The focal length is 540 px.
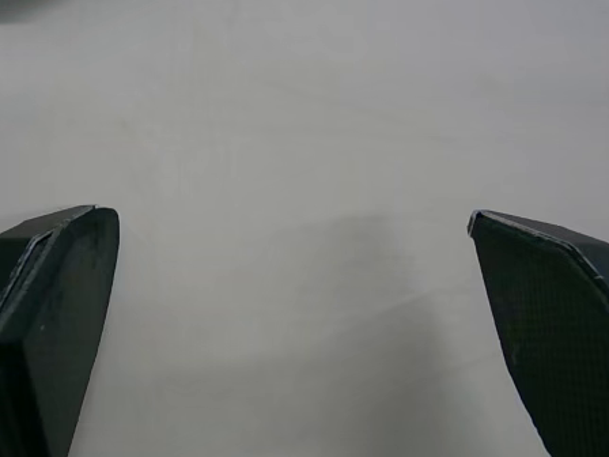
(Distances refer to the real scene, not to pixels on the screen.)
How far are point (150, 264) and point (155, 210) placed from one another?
0.043ft

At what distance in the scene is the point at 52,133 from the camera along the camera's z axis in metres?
0.11

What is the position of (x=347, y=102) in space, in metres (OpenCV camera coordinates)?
(0.012, -0.035, 0.151)

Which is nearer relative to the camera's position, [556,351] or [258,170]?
[556,351]

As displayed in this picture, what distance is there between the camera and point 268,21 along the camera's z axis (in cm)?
15.7

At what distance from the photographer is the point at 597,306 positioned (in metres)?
0.07

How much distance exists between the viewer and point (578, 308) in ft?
0.24

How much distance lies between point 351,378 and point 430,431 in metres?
0.02

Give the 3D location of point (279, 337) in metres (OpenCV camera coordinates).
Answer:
(-0.005, 0.022, 0.107)

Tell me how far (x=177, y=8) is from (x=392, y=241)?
8.7cm

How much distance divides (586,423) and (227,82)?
0.357ft

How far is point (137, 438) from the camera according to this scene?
0.09 m

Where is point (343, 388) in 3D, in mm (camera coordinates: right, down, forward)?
(7, 31, 105)

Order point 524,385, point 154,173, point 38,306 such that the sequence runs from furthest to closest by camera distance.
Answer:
point 154,173
point 524,385
point 38,306

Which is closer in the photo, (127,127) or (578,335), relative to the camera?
(578,335)

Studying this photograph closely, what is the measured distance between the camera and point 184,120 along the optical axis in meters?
0.13

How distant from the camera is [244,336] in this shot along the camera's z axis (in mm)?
104

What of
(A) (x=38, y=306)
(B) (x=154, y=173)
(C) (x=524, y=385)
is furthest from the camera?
(B) (x=154, y=173)

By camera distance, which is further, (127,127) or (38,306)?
(127,127)

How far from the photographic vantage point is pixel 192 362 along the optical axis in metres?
0.10

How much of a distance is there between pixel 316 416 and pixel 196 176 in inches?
2.27

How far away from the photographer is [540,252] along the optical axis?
0.08m
